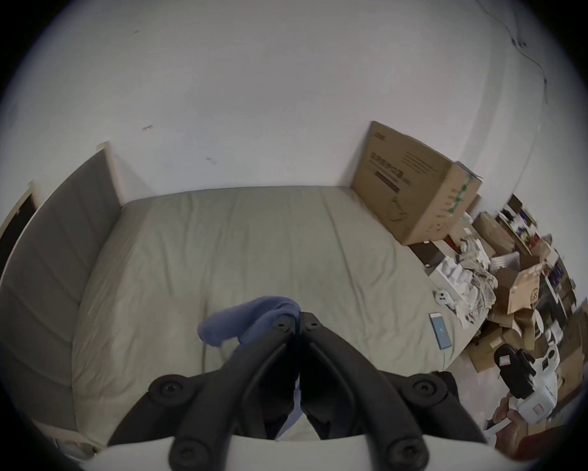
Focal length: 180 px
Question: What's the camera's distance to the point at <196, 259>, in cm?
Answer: 59.3 centimetres

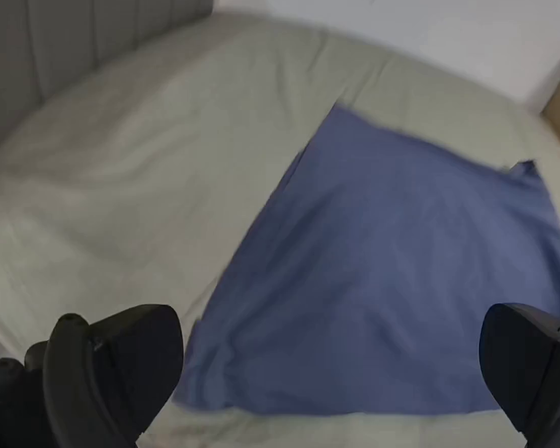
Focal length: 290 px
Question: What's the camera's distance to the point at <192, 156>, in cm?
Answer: 37.5 centimetres

